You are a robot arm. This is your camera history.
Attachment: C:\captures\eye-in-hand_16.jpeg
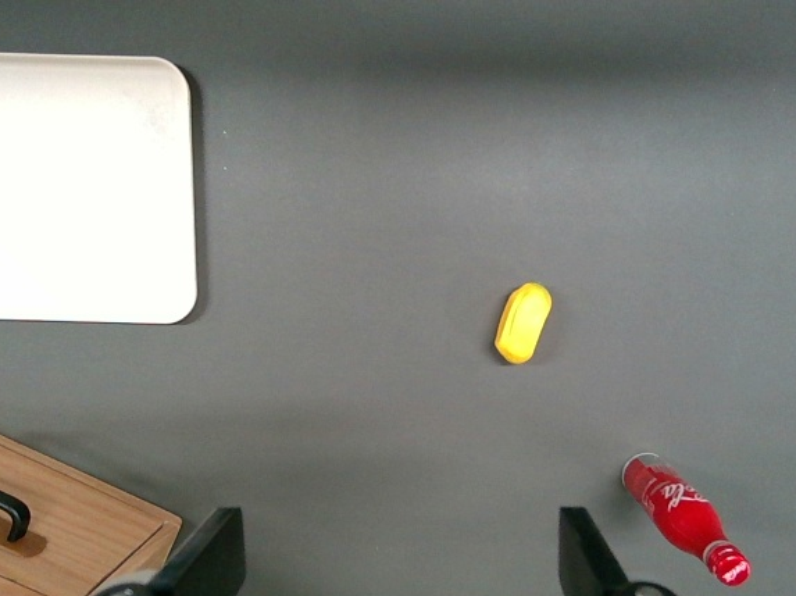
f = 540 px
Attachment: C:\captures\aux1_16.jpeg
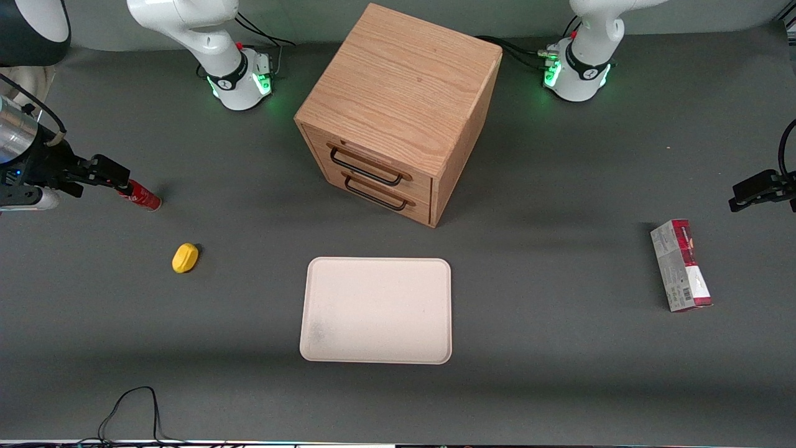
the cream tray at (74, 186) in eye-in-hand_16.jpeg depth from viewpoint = 22 inches
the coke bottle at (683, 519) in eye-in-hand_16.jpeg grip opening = 2 inches
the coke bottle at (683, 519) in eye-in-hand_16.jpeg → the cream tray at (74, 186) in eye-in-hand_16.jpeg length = 27 inches
